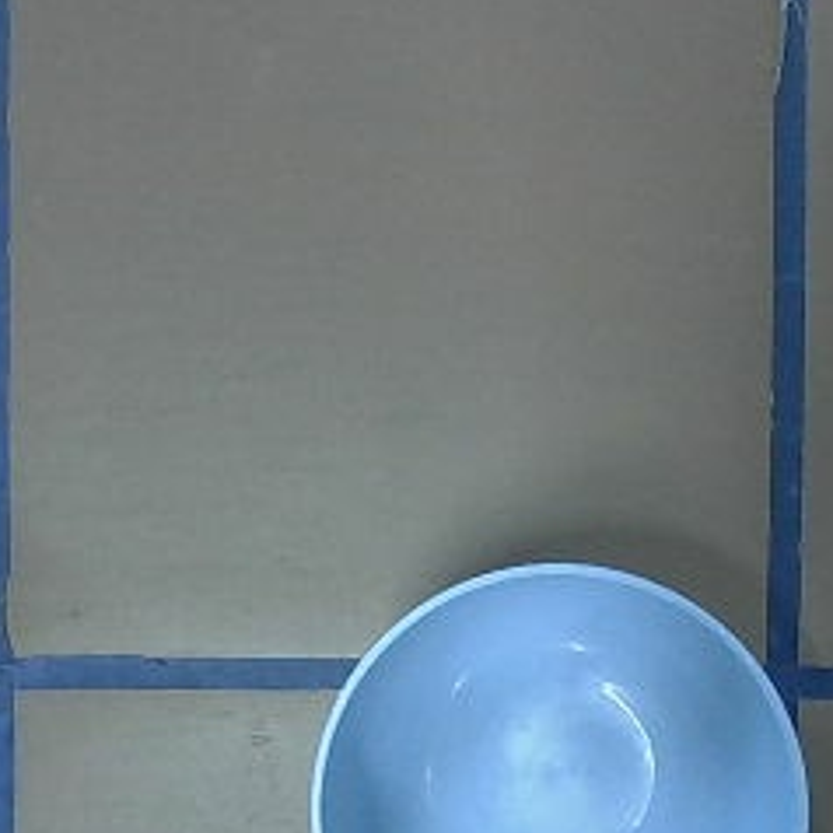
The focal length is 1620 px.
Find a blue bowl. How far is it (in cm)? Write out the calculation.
Location: (558, 768)
Edges: (313, 810), (806, 810)
Size in the image = 806 - 313 = 493 px
Actual size ~ 13.8 cm
Depth = focal length * actual size / size in the image = 1620 * 13.8 / 493 = 45.3 cm
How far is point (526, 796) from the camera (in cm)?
49.3
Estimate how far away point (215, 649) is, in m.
0.501
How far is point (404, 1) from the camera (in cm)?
48.6
